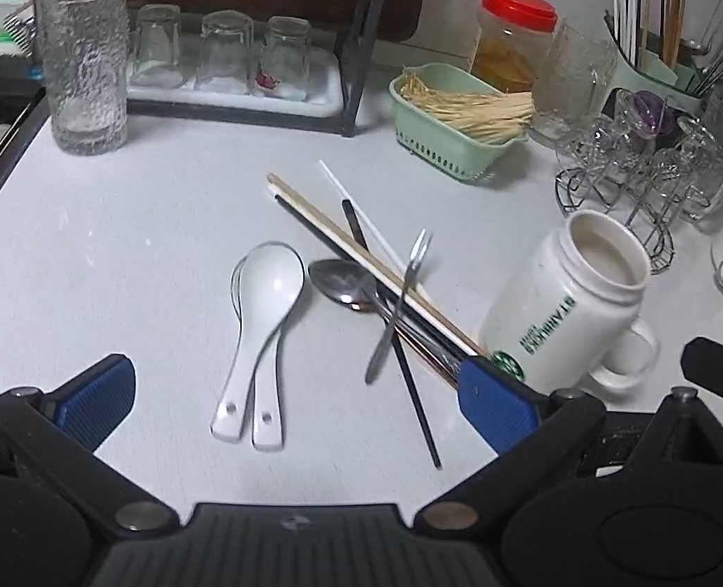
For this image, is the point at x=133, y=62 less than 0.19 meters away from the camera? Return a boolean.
false
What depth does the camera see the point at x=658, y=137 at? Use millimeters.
489 millimeters
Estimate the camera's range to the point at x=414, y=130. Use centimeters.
50.3 centimeters
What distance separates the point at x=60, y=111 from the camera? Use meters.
0.385 meters
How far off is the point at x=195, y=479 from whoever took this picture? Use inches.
11.2 inches
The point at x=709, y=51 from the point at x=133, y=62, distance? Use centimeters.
74.6 centimeters
